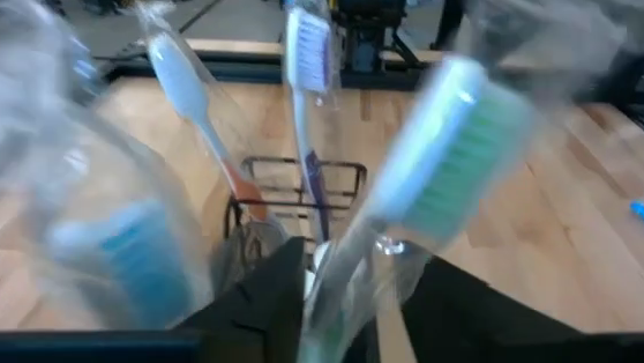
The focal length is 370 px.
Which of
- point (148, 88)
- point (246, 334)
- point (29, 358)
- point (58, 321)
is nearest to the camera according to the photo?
point (29, 358)

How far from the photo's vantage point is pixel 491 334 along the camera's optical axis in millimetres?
58

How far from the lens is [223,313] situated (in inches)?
2.43

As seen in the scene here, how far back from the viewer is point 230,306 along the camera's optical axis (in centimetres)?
6.4

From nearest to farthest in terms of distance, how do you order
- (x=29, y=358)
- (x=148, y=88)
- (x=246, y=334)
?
(x=29, y=358), (x=246, y=334), (x=148, y=88)

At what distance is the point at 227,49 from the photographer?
1.994ft

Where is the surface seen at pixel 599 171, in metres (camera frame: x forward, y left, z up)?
(0.432, -0.320, 0.011)

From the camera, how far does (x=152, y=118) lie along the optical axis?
47.4cm

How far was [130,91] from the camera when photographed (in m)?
0.527

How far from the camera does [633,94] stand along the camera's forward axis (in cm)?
52.5

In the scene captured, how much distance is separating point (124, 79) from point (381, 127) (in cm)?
39.3

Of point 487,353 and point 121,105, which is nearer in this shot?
point 487,353

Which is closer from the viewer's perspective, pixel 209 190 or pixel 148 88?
pixel 209 190

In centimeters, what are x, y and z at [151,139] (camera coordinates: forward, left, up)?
(43.7, 20.1, 5.0)

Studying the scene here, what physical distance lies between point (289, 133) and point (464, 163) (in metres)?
0.383

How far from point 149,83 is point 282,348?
22.35 inches

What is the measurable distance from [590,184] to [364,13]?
32.5cm

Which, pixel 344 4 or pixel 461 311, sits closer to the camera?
pixel 461 311

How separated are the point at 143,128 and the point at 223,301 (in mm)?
444

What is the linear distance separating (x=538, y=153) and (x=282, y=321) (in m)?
0.477

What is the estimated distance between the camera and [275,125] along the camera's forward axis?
46.8 cm

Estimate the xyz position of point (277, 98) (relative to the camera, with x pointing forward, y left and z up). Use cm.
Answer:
(51.7, 6.1, 11.4)

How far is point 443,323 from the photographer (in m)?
0.073
